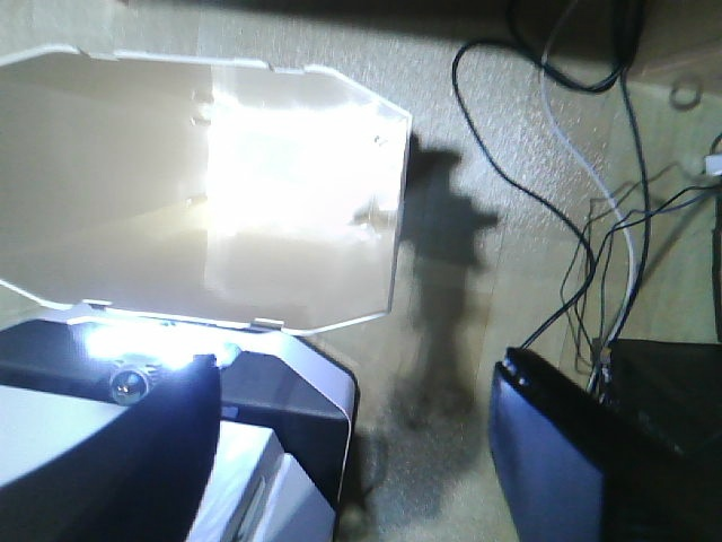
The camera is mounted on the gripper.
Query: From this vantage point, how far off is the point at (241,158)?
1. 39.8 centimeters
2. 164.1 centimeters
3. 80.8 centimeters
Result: 3
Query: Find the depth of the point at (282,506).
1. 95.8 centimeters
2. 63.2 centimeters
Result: 2
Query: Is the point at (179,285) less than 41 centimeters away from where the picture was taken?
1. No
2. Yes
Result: 1
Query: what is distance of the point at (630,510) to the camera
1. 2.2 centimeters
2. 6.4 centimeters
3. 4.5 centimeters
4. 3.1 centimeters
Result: 2
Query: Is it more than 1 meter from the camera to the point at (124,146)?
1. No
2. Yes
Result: 1
